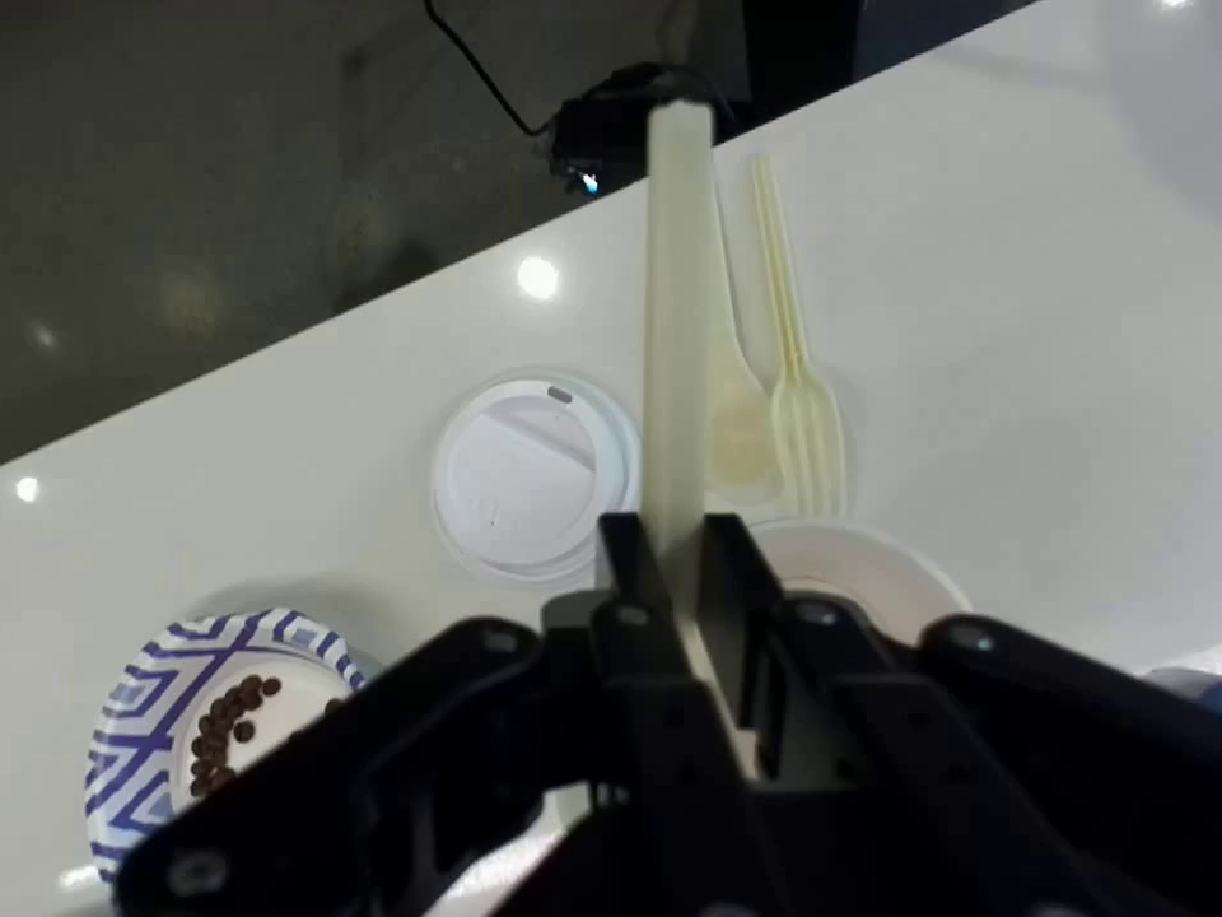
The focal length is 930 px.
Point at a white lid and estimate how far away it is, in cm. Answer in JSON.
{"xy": [536, 447], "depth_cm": 37.5}
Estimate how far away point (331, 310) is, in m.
1.41
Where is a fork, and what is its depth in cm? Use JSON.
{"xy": [808, 441], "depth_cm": 35.0}
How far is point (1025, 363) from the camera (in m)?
0.34
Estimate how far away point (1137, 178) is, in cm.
33.6
